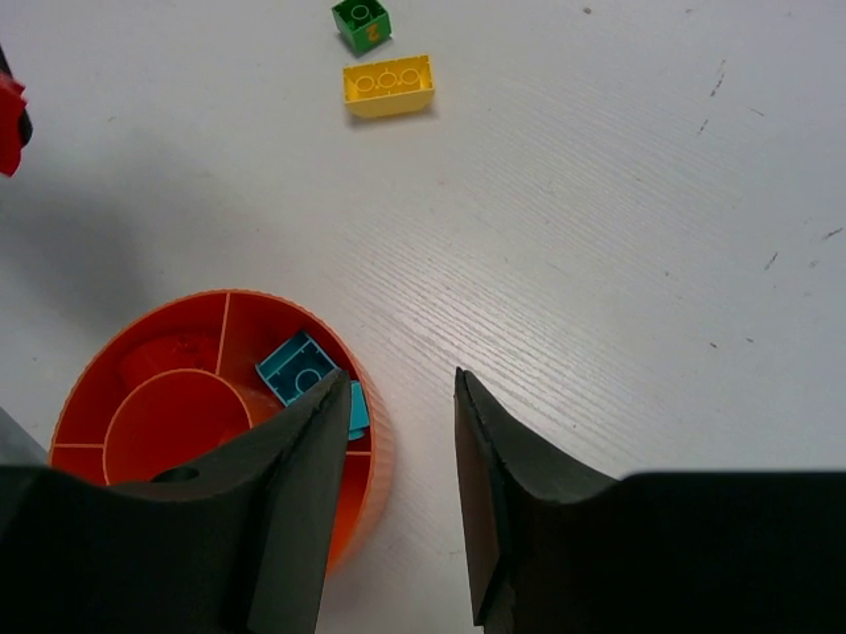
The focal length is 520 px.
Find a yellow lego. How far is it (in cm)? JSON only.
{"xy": [394, 86], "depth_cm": 36.2}
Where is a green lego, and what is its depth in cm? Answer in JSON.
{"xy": [362, 20], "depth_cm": 38.1}
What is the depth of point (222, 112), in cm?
39.2
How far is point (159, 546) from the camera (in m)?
0.048
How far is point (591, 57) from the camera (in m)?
0.376
